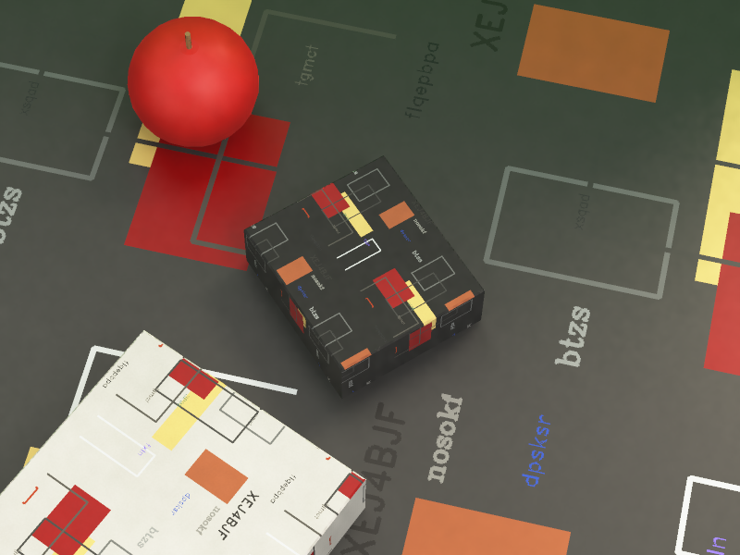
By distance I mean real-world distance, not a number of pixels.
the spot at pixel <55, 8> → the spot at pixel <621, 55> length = 27.8cm.
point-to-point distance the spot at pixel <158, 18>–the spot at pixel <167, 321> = 16.7cm.
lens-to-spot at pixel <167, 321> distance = 88.0cm.
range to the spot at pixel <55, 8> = 96.2cm.
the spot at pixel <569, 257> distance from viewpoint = 89.8cm.
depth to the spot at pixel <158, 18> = 96.0cm.
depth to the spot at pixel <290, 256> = 86.3cm.
